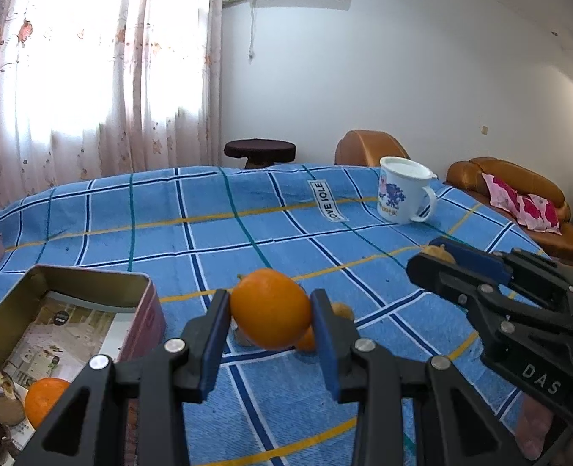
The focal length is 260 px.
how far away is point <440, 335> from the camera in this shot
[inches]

7.8 in

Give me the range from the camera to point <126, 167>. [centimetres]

118.0 cm

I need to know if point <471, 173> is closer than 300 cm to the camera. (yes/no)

Yes

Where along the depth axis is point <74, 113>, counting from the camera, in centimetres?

78.9 cm

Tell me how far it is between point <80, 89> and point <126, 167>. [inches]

20.6 in

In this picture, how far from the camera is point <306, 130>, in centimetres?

238.0 cm

